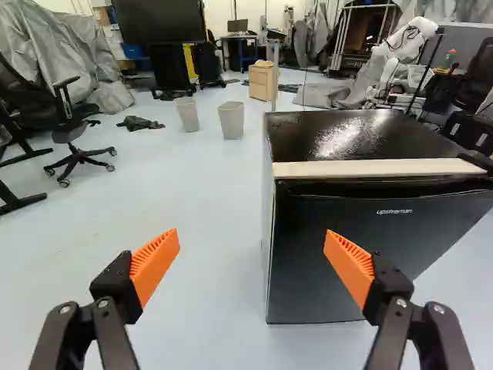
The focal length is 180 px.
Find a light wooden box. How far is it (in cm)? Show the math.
Position in the image: (263, 88)
Opposite edges: (262, 67), (262, 99)
Apparent size = 99 - 67 = 32 px
Actual size: about 54.2 cm
Depth = focal length * actual size / apparent size = 180 * 54.2 / 32 = 304.9 cm
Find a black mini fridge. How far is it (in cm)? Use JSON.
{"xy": [410, 215], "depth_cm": 36.9}
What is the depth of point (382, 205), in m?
0.348
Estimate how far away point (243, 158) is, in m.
1.927
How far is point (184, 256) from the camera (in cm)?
106.9
